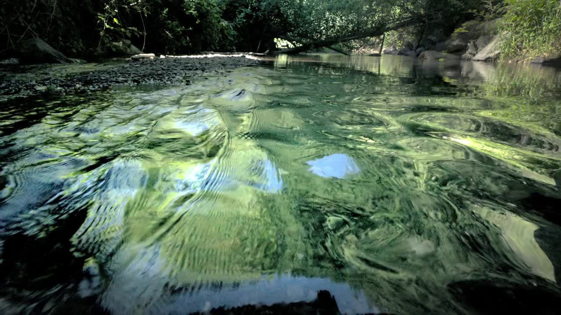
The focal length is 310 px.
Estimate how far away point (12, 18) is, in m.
5.070
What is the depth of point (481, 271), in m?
1.387
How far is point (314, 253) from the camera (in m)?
1.434
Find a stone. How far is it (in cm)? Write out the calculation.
Location: (40, 53)
Edge pixels: (17, 46), (72, 61)
Apparent span = sqrt((72 - 17)**2 + (61 - 46)**2) = 57 px
True span ~ 90.0 cm
Depth = focal length * true span / apparent span = 310 * 90.0 / 57 = 489.5 cm
